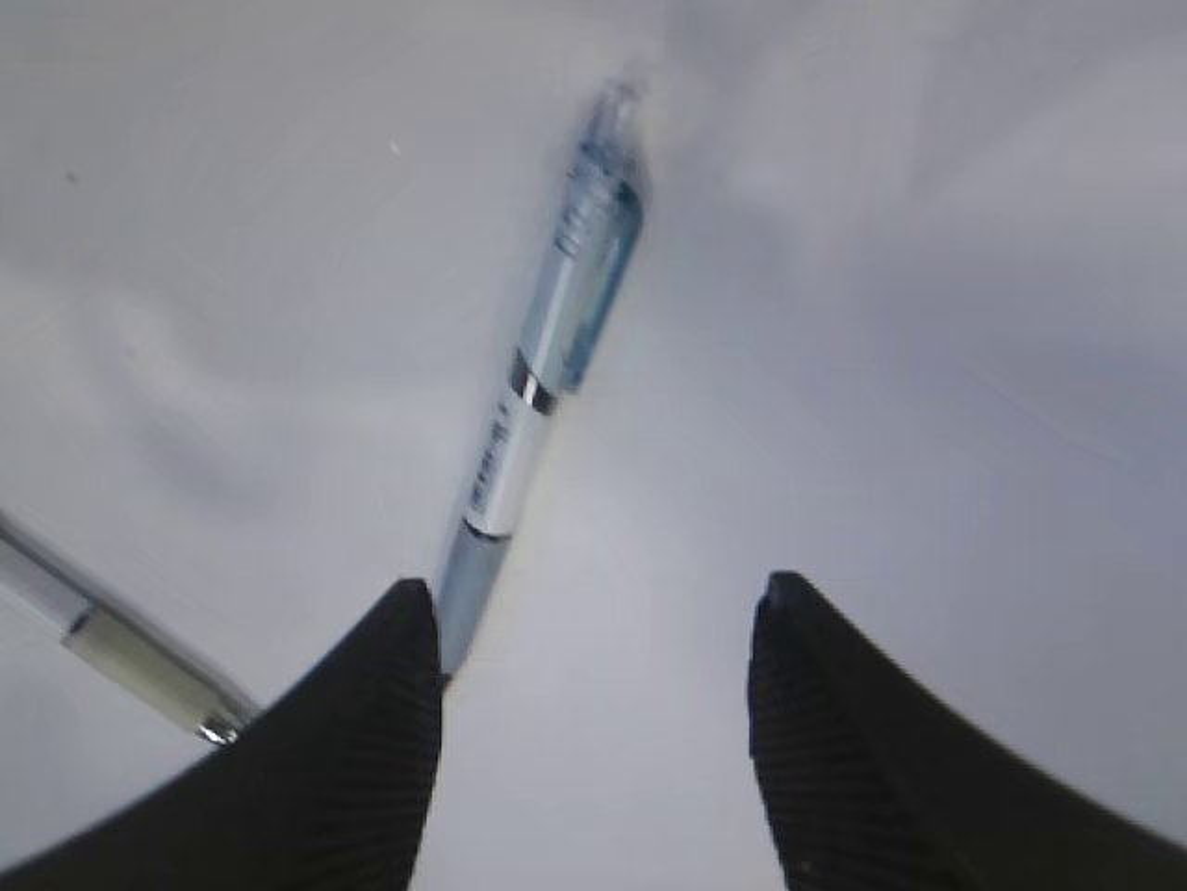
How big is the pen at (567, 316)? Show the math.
Real span ≈ 13.7 cm
Endpoints: (456, 671), (638, 94)
Apparent span = sqrt((638 - 456)^2 + (671 - 94)^2) = 605 px
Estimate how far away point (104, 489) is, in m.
0.22
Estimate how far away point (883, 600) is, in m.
0.20
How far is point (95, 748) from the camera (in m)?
0.26
